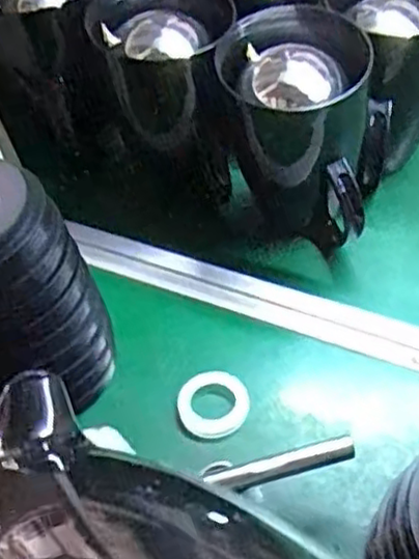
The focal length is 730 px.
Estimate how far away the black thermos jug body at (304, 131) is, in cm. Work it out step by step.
Endpoints: (296, 4), (284, 237)
Real size: about 21.3 cm
Size in pixels = sqrt((296 - 284)^2 + (237 - 4)^2) = 233 px
Distance = focal length * real size / size in pixels = 730 * 21.3 / 233 = 66.7 cm
